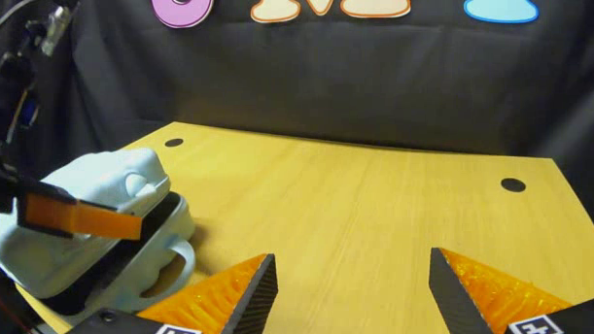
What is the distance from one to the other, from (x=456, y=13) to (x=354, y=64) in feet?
0.89

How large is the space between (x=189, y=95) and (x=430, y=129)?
0.68 m

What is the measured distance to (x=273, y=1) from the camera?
25.05 inches

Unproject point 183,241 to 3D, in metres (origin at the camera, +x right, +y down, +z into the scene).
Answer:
(-0.173, 0.129, 0.437)

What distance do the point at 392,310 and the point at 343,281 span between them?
3.27 inches

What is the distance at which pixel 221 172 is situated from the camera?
0.69 meters

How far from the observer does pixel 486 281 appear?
0.10 metres

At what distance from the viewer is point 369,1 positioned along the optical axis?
58.0 cm

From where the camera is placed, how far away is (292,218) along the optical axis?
535mm

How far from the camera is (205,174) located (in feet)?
2.24

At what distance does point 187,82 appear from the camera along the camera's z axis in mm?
830

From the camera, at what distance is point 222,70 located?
0.77 metres

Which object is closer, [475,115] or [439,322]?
[439,322]

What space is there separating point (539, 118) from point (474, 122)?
0.18 m

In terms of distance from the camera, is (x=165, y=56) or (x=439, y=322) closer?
(x=439, y=322)

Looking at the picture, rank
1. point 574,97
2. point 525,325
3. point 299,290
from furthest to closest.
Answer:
point 574,97
point 299,290
point 525,325

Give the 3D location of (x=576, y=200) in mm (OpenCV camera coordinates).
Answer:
(563, 108, 449)
